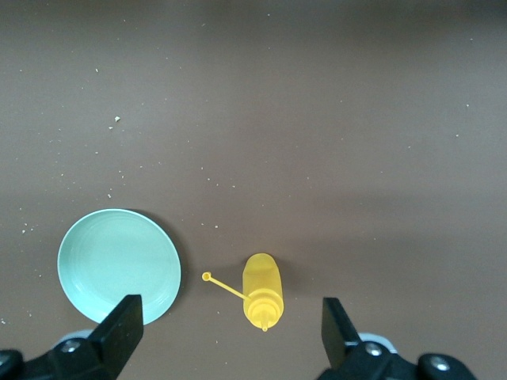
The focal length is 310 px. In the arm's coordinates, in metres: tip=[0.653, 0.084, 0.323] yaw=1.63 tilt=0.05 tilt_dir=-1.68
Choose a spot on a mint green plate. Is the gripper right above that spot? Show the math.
Mint green plate: at (115, 255)
Spot straight below the gripper: (255, 206)
Error right in the picture ≈ -0.233 m
Error up in the picture ≈ -0.078 m
Picture right, in the arm's axes = (cos(yaw), sin(yaw)) = (cos(1.63), sin(1.63)) = (-0.059, 0.998)
Picture up, in the arm's axes = (-sin(yaw), cos(yaw)) = (-0.998, -0.059)
Move = error right × picture right + error up × picture up = -0.233 × (-0.059, 0.998) + (-0.078) × (-0.998, -0.059) = (0.092, -0.228) m
New position = tip + move = (0.653, 0.084) + (0.092, -0.228) = (0.745, -0.144) m
Length of the move = √(0.092² + (-0.228)²) = 0.246 m
Lined up (within 0.02 m)? 0.246 ≥ 0.02, so no
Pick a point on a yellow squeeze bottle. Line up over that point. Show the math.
Yellow squeeze bottle: at (263, 297)
Spot straight below the gripper: (255, 206)
Error right in the picture ≈ 0.011 m
Error up in the picture ≈ -0.081 m
Picture right, in the arm's axes = (cos(yaw), sin(yaw)) = (cos(1.63), sin(1.63)) = (-0.059, 0.998)
Picture up, in the arm's axes = (-sin(yaw), cos(yaw)) = (-0.998, -0.059)
Move = error right × picture right + error up × picture up = 0.011 × (-0.059, 0.998) + (-0.081) × (-0.998, -0.059) = (0.080, 0.016) m
New position = tip + move = (0.653, 0.084) + (0.080, 0.016) = (0.733, 0.100) m
Length of the move = √(0.080² + 0.016²) = 0.082 m
Lined up to begin with (within 0.02 m)? 0.082 ≥ 0.02, so no
